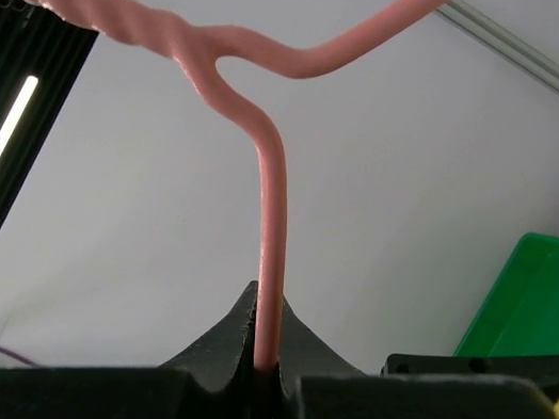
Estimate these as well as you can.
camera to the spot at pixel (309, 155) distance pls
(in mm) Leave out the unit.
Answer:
792
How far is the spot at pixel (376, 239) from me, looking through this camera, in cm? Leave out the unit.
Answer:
81.8
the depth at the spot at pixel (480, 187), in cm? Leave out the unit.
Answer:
82.5
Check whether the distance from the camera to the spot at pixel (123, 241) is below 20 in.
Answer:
No
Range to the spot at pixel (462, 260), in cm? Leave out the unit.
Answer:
83.7
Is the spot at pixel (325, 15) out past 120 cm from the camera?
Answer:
No
